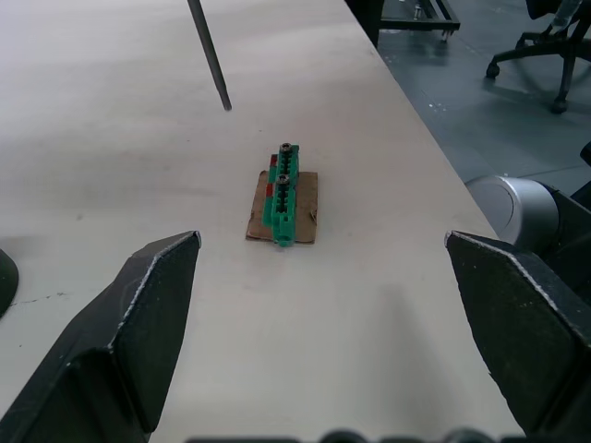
<question>In terms of distance from the camera, does the surface at x=311, y=265 exceed the surface at x=402, y=136?</question>
<answer>no</answer>
<question>If you measured straight from the surface at x=307, y=215 to the surface at x=393, y=82 with a ruler, what would you get in mm?</question>
<answer>about 128 mm</answer>
<question>I wonder if the surface at x=307, y=215 is further away from the camera than the surface at x=393, y=82.</question>
<answer>no</answer>
<question>Estimate the true distance between the surface at x=402, y=136 and the surface at x=111, y=123. (Unit: mm)</question>
<answer>about 160 mm</answer>
<question>Distance of the surface at x=311, y=265 relative to the surface at x=356, y=305 in mm?</question>
<answer>about 22 mm</answer>
